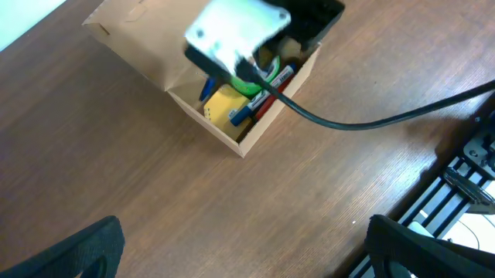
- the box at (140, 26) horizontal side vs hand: left
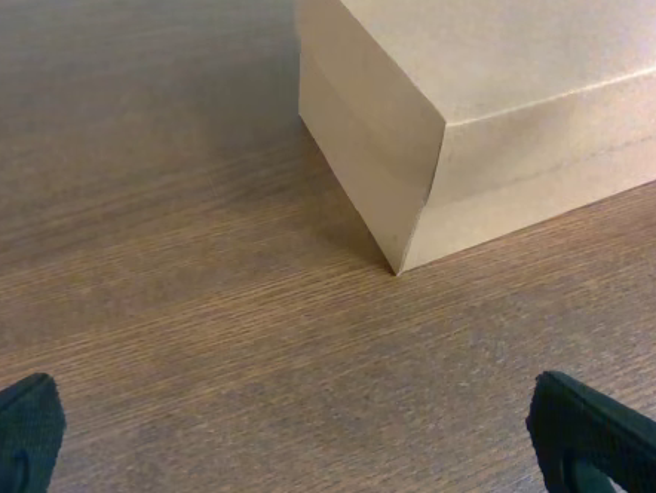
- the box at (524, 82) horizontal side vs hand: right
